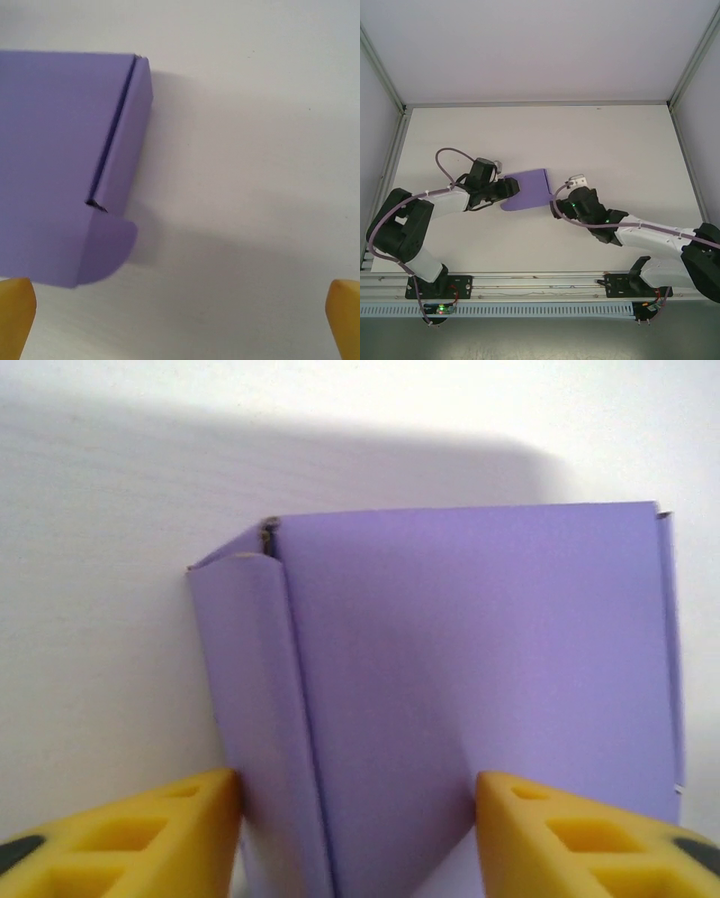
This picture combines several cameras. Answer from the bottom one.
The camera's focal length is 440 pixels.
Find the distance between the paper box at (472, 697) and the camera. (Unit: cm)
roughly 10 cm

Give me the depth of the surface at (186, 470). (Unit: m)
roughly 0.10 m

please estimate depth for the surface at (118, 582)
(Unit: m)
roughly 0.09 m

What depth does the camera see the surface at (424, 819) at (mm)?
roughly 88 mm

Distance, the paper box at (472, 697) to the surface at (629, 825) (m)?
roughly 0.04 m

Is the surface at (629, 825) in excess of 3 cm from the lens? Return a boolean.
true

